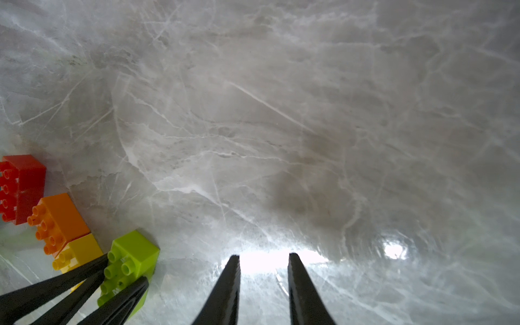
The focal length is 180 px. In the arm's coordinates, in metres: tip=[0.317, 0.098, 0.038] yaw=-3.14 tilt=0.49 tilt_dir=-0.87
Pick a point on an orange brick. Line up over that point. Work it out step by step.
Orange brick: pixel (57, 218)
Where the gripper would land: (274, 237)
Offset right in the picture: about -0.208 m
Offset up in the picture: about -0.009 m (measured in the arm's xy plane; from this camera angle, the point appears above the landing spot)
Picture right, in the arm's axes = (cos(yaw), sin(yaw)) = (cos(-3.14), sin(-3.14)) = (-1.000, -0.002)
Picture up, in the arm's axes = (-sin(yaw), cos(yaw)) = (0.002, -1.000)
Move = offset right * picture right + offset up * picture up = -0.208 * (-1.000, -0.002) + (-0.009) * (0.002, -1.000) = (0.208, 0.009) m
New position = tip + move = (0.317, 0.098) + (0.208, 0.009) = (0.525, 0.107) m
Distance to move = sqrt(0.208^2 + 0.009^2) = 0.208 m
Lined up before the move (within 0.02 m)? 0.208 >= 0.02, so no
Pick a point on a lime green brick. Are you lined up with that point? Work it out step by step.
Lime green brick: pixel (132, 254)
Where the gripper would land: (274, 237)
Offset right in the picture: about -0.110 m
Offset up in the picture: about -0.023 m
Picture right, in the arm's axes = (cos(yaw), sin(yaw)) = (cos(-3.14), sin(-3.14)) = (-1.000, -0.002)
Picture up, in the arm's axes = (-sin(yaw), cos(yaw)) = (0.002, -1.000)
Move = offset right * picture right + offset up * picture up = -0.110 * (-1.000, -0.002) + (-0.023) * (0.002, -1.000) = (0.110, 0.023) m
New position = tip + move = (0.317, 0.098) + (0.110, 0.023) = (0.427, 0.121) m
Distance to move = sqrt(0.110^2 + 0.023^2) = 0.112 m
Lined up (within 0.02 m)? 0.112 >= 0.02, so no
